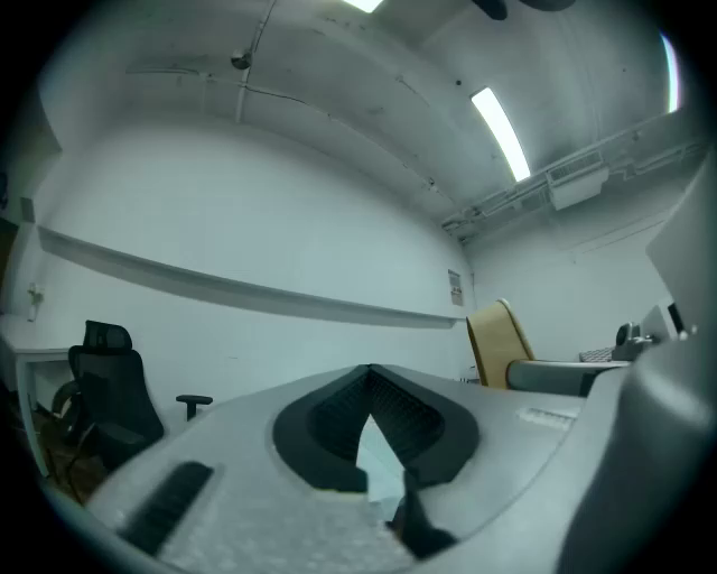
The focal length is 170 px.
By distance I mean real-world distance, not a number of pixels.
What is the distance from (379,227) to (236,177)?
1394 millimetres

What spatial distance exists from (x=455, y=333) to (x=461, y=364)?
0.549 metres

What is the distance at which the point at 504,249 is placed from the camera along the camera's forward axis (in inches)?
94.92

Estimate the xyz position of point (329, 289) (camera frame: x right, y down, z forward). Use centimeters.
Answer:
(-23.8, 3.0, 128.2)

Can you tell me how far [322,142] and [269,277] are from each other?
1.503m

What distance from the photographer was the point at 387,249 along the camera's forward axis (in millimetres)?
1737

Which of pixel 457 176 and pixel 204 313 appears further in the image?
pixel 457 176

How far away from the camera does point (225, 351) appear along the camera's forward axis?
2.959ft

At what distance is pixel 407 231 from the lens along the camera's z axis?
2.022 m

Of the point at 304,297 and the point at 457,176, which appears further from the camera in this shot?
the point at 457,176

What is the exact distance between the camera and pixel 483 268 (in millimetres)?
2697

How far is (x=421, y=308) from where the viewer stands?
6.035ft

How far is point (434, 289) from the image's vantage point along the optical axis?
206.7 centimetres

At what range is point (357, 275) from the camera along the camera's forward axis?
4.774 feet

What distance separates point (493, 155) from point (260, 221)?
264.6cm

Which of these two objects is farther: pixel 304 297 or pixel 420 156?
pixel 420 156

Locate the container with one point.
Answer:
[499,342]

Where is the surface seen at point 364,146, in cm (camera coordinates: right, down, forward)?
(3.9, -146.6, 147.8)
